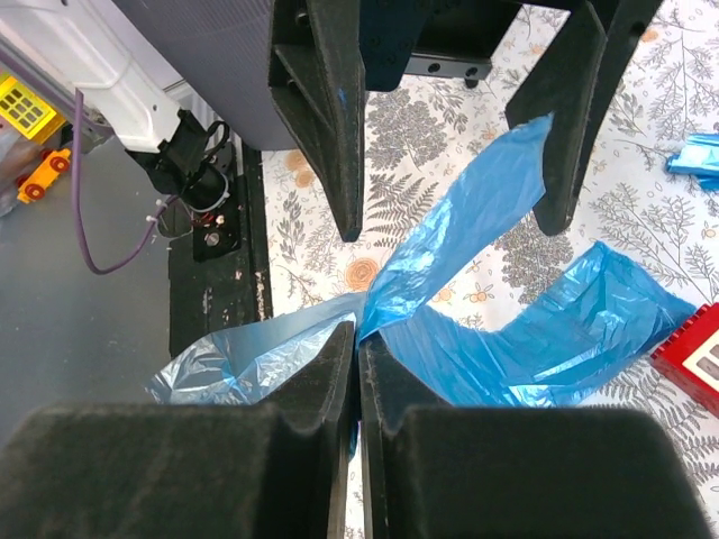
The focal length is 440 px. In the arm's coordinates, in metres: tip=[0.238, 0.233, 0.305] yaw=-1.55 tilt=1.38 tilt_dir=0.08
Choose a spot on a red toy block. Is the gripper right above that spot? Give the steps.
Red toy block: at (697, 354)
Going straight down, the gripper lands at: (459, 444)
Offset right in the picture ≈ 0.190 m
Offset up in the picture ≈ 0.052 m
Picture right, in the arm's axes = (cos(yaw), sin(yaw)) = (cos(-1.55), sin(-1.55)) = (0.021, -1.000)
Picture up, in the arm's axes = (-sin(yaw), cos(yaw)) = (1.000, 0.021)
Move = offset right * picture right + offset up * picture up = 0.190 * (0.021, -1.000) + 0.052 * (1.000, 0.021) = (0.056, -0.189) m
Goal = tip + move = (0.238, 0.233) + (0.056, -0.189) = (0.294, 0.044) m
Distance to move = sqrt(0.056^2 + (-0.189)^2) = 0.197 m
Lined up (within 0.02 m)? 0.197 >= 0.02, so no
